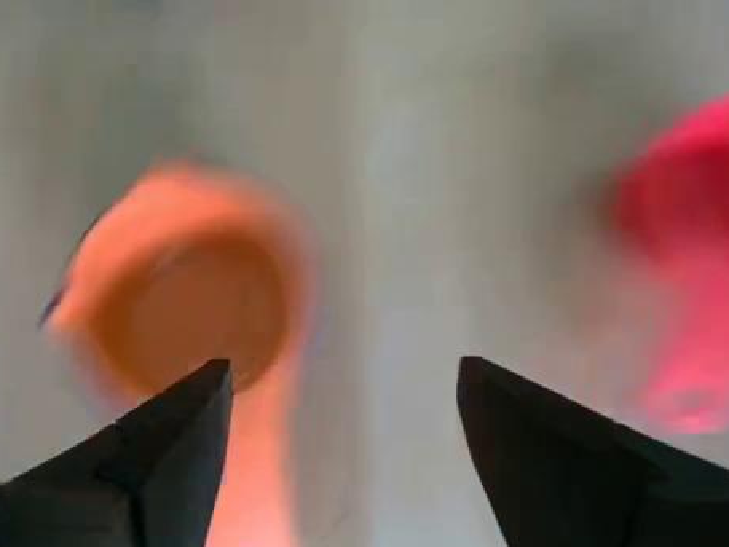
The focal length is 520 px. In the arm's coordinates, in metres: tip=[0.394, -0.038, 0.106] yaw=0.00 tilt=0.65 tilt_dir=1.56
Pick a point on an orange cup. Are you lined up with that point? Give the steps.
Orange cup: at (187, 303)
Spot straight below the gripper: (314, 409)
Offset right in the picture ≈ -0.055 m
Offset up in the picture ≈ 0.044 m
Picture right, in the arm's axes = (cos(yaw), sin(yaw)) = (cos(0.00), sin(0.00)) = (1.000, 0.000)
Picture up, in the arm's axes = (-sin(yaw), cos(yaw)) = (0.000, 1.000)
Move = offset right · picture right + offset up · picture up = -0.055 · (1.000, 0.000) + 0.044 · (0.000, 1.000) = (-0.055, 0.044) m
Goal = tip + move = (0.394, -0.038) + (-0.055, 0.044) = (0.339, 0.006) m
Length of the move = √((-0.055)² + 0.044²) = 0.070 m
Lined up (within 0.02 m)? 0.070 ≥ 0.02, so no
